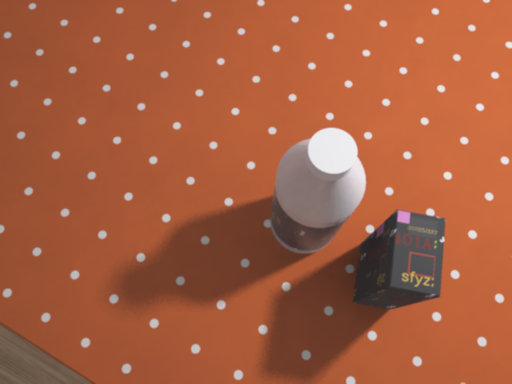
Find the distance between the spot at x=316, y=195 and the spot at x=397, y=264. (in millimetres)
72

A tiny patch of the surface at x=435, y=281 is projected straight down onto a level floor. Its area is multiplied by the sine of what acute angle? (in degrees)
90

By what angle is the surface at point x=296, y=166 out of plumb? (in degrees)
29

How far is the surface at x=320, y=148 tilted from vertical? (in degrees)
90

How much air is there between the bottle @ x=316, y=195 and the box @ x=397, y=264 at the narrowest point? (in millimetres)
24

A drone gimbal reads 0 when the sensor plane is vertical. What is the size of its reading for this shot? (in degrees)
72

